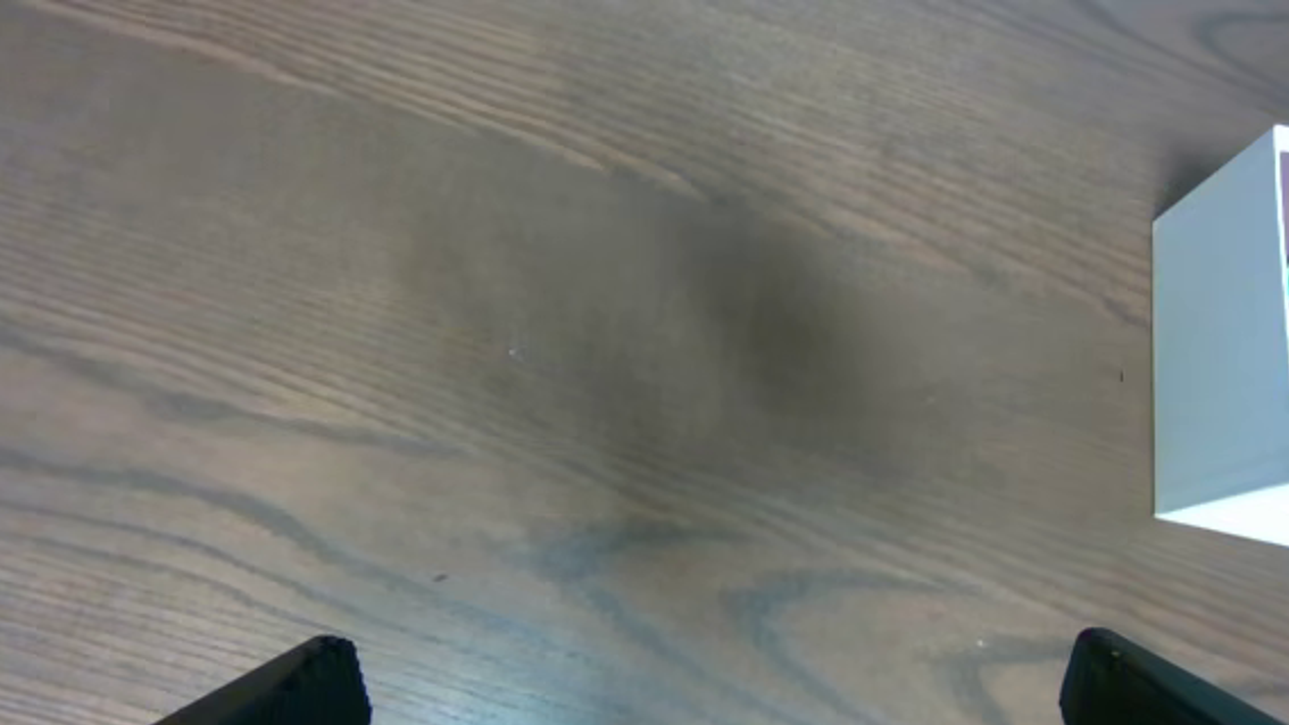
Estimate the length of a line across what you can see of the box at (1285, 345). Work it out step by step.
Physical size ≈ 21.3 cm
Edges: (1285, 128), (1285, 544)
Apparent size = 544 − 128 = 416 px
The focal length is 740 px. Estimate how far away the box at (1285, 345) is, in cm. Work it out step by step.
Distance = focal length × physical size / apparent size = 740 × 21.3 / 416 = 37.9 cm
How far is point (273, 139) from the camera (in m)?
0.40
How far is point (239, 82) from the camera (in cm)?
41.1
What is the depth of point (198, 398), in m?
0.36
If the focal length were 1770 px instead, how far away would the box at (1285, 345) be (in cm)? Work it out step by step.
Distance = focal length × physical size / apparent size = 1770 × 21.3 / 416 = 90.6 cm
